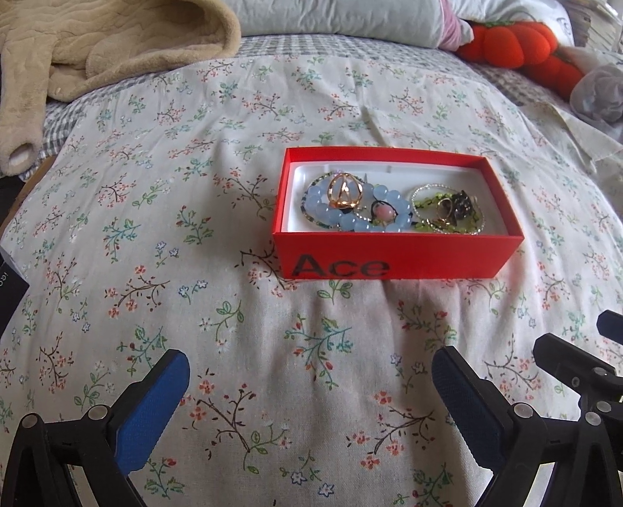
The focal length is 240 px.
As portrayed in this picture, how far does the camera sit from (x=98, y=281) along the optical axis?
20.0cm

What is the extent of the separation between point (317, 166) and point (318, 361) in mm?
152

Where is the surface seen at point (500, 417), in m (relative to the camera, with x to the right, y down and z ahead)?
(0.059, 0.049, 0.065)

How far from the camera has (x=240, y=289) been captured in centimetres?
20.7

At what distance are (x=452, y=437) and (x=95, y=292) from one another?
11.67 inches

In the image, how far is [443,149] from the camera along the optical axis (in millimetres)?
298

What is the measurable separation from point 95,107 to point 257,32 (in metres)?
0.42

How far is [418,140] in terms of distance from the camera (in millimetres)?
312

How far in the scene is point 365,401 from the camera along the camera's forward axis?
0.536 ft

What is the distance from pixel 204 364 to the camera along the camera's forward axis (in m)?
0.17

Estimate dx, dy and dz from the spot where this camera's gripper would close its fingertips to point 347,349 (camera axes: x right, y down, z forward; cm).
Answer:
(2.4, 2.3, 5.3)

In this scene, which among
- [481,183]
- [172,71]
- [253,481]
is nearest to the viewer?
[253,481]

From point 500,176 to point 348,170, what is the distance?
0.20 m

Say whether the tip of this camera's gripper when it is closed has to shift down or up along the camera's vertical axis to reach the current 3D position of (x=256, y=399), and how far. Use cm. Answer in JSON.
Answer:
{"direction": "down", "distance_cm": 5.2}

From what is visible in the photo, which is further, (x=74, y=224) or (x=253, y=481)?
(x=74, y=224)

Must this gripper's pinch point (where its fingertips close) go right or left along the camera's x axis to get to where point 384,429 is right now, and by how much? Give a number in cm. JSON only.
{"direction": "right", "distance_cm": 4.5}

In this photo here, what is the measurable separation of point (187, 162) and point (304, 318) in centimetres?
22.2

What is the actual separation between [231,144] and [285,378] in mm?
262

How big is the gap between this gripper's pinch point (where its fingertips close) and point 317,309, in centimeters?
7.2

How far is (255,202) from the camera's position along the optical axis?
25.6 centimetres

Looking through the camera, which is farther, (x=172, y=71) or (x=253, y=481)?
(x=172, y=71)

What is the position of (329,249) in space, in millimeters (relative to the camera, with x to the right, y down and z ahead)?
(12, -9, 184)

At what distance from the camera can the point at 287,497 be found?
0.12 m

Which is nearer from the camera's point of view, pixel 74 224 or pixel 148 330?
pixel 148 330

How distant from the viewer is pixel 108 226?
9.24 inches

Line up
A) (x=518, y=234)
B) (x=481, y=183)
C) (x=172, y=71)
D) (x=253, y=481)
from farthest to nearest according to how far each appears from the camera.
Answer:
(x=172, y=71)
(x=481, y=183)
(x=518, y=234)
(x=253, y=481)

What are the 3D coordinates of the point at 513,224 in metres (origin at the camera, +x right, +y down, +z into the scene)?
(0.149, -0.029, 0.171)
